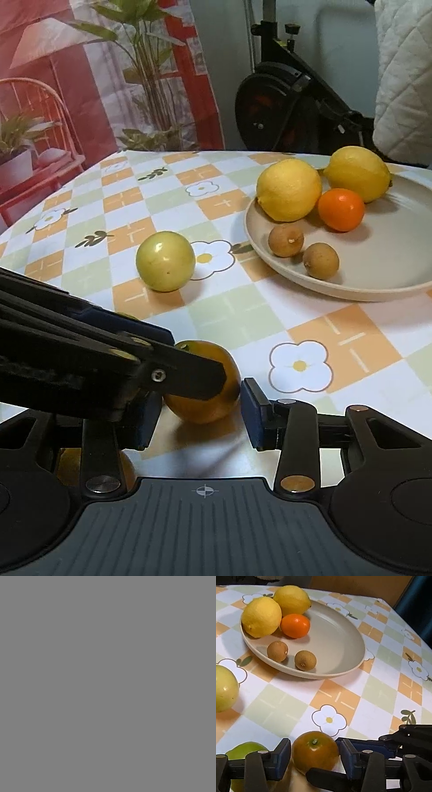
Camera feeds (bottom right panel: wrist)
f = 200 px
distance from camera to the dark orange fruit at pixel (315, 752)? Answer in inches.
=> ~5.9 inches
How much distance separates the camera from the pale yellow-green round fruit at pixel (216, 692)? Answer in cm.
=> ~15.9 centimetres
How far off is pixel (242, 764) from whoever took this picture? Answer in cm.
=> ~9.4 centimetres
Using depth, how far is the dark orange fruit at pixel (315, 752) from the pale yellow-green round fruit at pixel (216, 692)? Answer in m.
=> ~0.104 metres
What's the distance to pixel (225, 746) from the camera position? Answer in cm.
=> ~16.5 centimetres
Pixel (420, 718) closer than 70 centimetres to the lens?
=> yes
